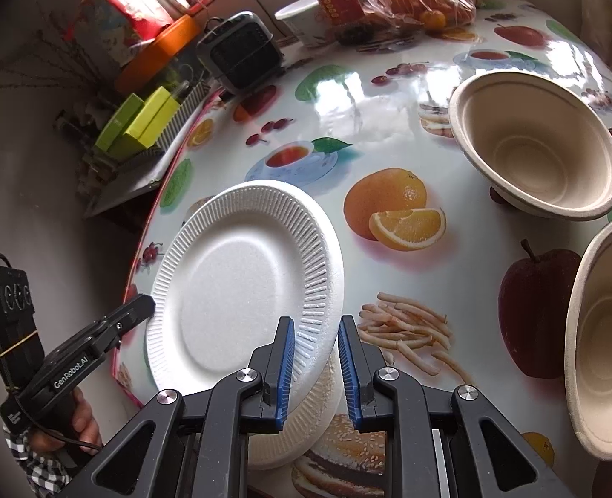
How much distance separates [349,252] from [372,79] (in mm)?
223

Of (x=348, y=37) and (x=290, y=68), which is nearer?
(x=348, y=37)

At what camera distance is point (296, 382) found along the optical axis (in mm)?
111

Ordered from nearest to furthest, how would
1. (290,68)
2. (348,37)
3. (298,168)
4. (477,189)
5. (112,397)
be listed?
(477,189) → (298,168) → (348,37) → (290,68) → (112,397)

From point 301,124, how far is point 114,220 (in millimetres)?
1073

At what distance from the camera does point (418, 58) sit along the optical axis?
24.2 centimetres

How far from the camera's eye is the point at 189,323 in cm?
18.0

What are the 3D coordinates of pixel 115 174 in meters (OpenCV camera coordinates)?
(-0.659, -0.261, 0.704)

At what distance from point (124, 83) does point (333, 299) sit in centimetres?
85.8

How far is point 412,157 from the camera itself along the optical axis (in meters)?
0.194

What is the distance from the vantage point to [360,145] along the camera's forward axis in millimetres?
223

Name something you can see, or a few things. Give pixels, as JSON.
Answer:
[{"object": "bowls", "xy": [535, 146]}]

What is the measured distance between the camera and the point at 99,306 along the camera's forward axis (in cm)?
85.3

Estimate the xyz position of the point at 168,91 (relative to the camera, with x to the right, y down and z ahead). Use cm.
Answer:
(-36.6, -42.0, 53.6)

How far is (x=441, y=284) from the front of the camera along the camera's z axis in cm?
14.8

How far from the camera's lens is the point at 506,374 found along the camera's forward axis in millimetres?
106

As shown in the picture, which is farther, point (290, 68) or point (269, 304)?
point (290, 68)

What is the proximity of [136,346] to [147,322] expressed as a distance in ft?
0.526
